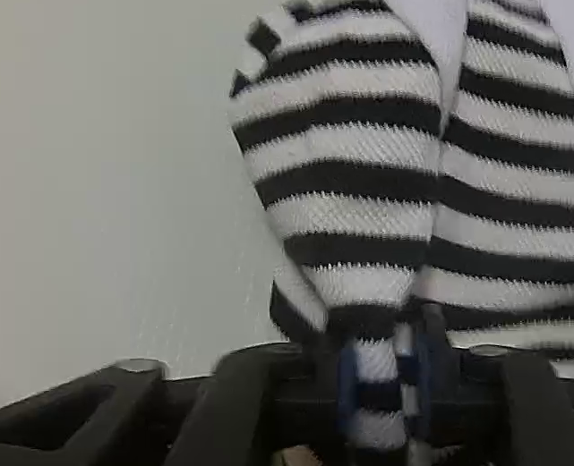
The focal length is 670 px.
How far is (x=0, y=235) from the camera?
0.23 metres

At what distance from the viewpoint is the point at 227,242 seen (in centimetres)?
21.0

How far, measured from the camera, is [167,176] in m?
0.22

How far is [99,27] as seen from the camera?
24.3 centimetres

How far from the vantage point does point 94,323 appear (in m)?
0.21

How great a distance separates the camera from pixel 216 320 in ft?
0.67

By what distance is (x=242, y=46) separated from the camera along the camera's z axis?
22.9 centimetres

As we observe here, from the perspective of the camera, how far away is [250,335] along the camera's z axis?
199mm
